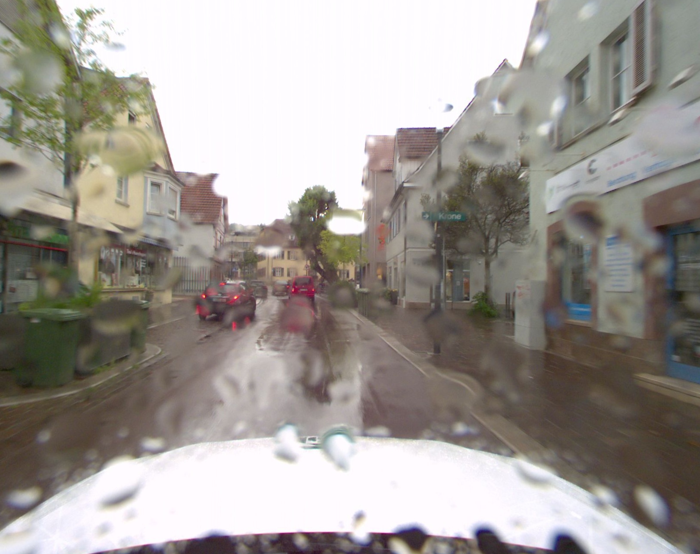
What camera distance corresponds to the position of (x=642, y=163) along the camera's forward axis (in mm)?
6488

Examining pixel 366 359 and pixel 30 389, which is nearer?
pixel 30 389

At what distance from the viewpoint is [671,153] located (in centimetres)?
597

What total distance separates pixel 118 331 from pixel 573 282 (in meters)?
9.21

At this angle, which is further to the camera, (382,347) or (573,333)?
(382,347)

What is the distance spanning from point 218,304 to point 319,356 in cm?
812

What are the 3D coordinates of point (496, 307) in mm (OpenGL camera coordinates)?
(6245, -1304, -18971)

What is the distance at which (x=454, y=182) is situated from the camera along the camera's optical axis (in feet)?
58.0

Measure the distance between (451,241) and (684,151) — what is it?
11274 millimetres

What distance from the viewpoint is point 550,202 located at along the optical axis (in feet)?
30.2

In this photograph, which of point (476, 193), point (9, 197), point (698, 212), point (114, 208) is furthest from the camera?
point (476, 193)

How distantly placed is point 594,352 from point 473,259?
46.2ft

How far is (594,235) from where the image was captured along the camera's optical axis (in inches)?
301

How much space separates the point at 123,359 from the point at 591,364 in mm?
8309

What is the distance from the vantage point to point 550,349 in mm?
9169

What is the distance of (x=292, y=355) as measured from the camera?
27.4 ft

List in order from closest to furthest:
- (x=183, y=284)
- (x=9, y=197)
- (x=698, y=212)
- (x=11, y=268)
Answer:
(x=698, y=212) → (x=9, y=197) → (x=11, y=268) → (x=183, y=284)

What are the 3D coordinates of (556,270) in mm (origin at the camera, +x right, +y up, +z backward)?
(4222, 120, -9184)

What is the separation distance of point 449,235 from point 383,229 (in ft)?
69.3

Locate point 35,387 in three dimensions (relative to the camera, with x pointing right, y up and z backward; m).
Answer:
(-4.26, -1.47, -5.24)

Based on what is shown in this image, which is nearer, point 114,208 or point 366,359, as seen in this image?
point 366,359

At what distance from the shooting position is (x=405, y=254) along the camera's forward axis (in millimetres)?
22119

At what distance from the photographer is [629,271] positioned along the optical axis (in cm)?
679
